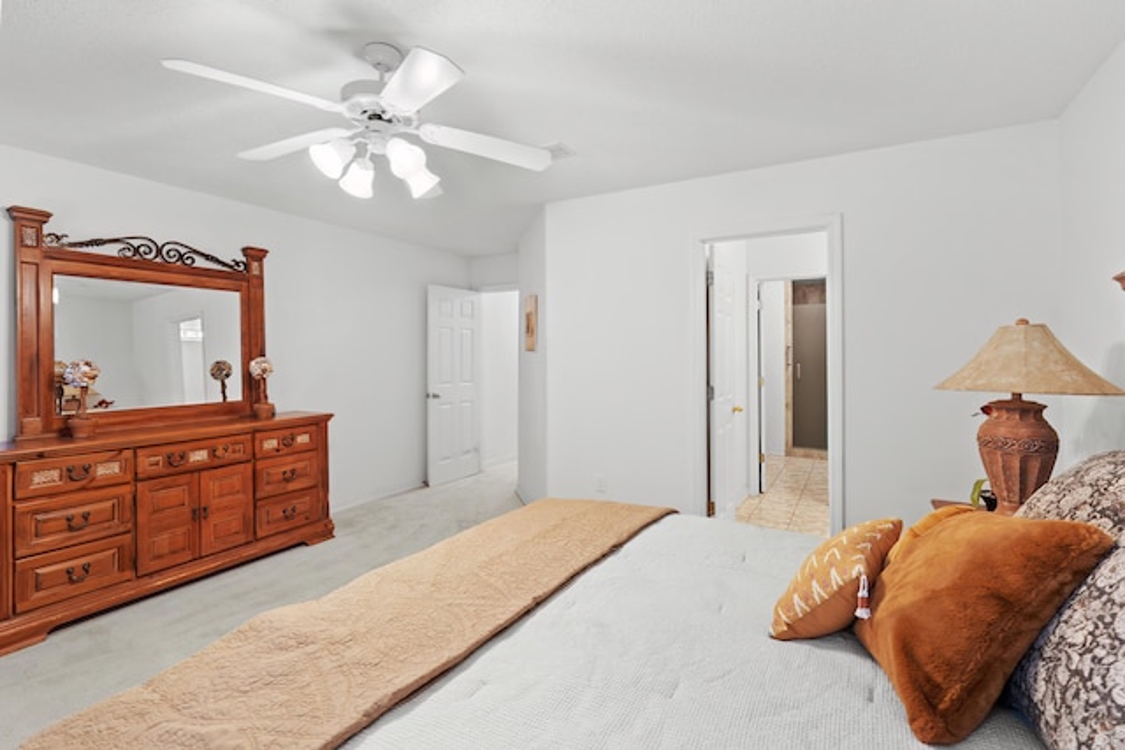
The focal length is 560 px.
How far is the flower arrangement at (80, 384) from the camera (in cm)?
295.5
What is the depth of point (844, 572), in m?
1.26
